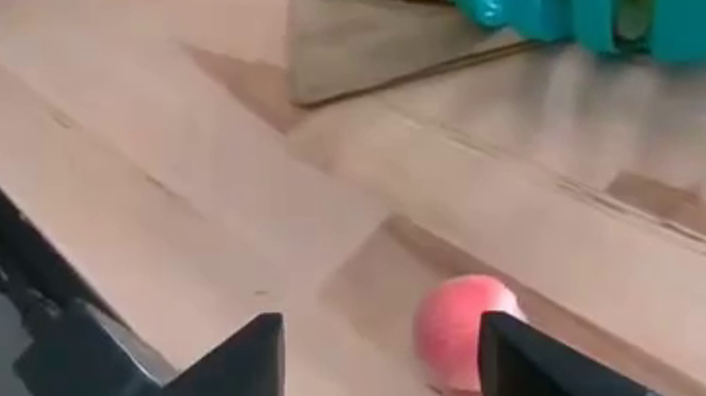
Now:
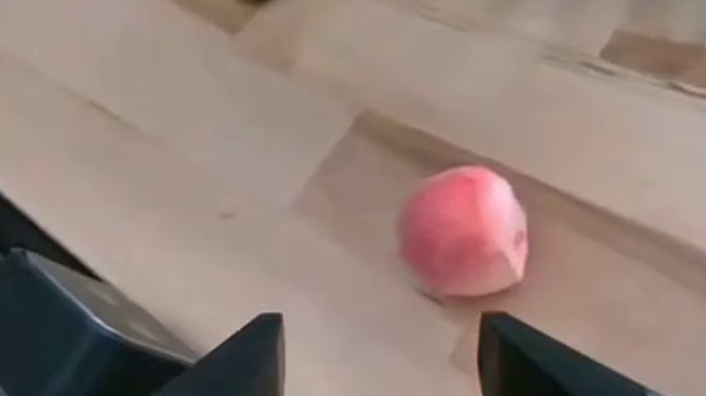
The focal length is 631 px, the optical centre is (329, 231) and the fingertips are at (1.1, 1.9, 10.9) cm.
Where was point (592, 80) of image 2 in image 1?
[597, 211]
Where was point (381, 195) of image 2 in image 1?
[401, 292]
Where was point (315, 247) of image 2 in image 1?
[336, 332]
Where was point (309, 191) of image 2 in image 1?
[336, 280]
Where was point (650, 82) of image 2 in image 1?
[648, 219]
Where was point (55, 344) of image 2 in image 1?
[104, 387]
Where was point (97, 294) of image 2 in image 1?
[142, 349]
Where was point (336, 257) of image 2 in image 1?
[354, 343]
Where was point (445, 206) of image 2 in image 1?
[456, 308]
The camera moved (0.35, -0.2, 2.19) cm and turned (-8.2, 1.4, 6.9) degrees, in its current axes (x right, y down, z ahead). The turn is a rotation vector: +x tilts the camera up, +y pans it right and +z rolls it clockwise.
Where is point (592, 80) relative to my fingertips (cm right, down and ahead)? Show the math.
Match in image 1: (597, 211)
Lens distortion: small
With the camera's turn undone = (597, 211) rotated by (8.2, -1.4, -6.9) degrees = (574, 89)
Parallax in x = 574 - 592 = -18 px
Pixels from centre = 574 - 329 = 245 px
Depth = (focal length * move right - pixels from centre * move ahead) / parallax = (631 * 0.35 - 245 * 2.19) / (-18) = (220.85 - 536.55) / (-18) = -315.7 / (-18) = 17.5 cm
Right of the camera = (x - centre x) * depth / focal length = (592 - 329) * 17.5 / 631 = 7.3 cm
Down from the camera = (y - centre y) * depth / focal length = (80 - 231) * 17.5 / 631 = -4.2 cm
Offset = (right, down, depth) - fingertips = (7.3, -4.2, 17.5) - (1.1, 1.9, 10.9) = (6.2, -6.1, 6.6) cm
Would closing now pinch that exact spot? no
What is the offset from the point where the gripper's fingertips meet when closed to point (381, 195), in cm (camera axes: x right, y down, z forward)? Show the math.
Match in image 1: (401, 292)
Lens distortion: small
With the camera's turn undone = (401, 292) rotated by (8.2, -1.4, -6.9) degrees = (387, 194)
Parallax in x = 387 - 381 = 6 px, too small to triangulate
Depth by eye ≈ 18.9 cm
Right of the camera = (x - centre x) * depth / focal length = (381 - 329) * 18.9 / 631 = 1.6 cm
Down from the camera = (y - centre y) * depth / focal length = (195 - 231) * 18.9 / 631 = -1.1 cm
Offset = (right, down, depth) - fingertips = (1.6, -1.1, 18.9) - (1.1, 1.9, 10.9) = (0.5, -3.0, 8.0) cm
Would closing now pinch that exact spot? no
